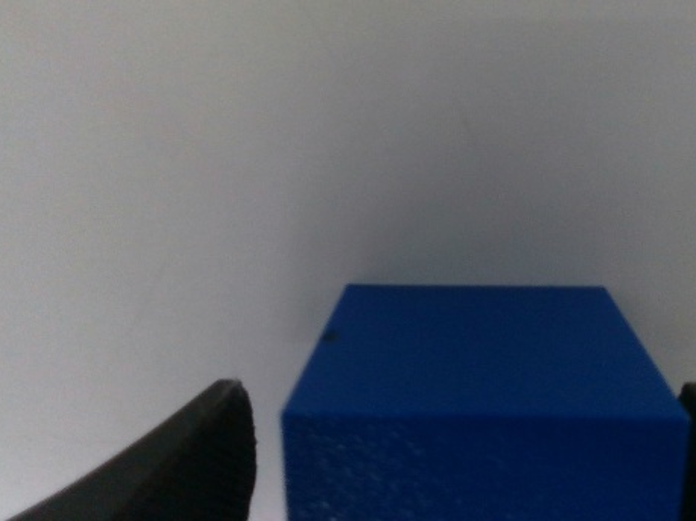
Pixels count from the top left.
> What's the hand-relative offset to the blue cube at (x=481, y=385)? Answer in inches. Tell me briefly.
Should be 0.1 inches to the right, 0.9 inches up and 0.9 inches back.
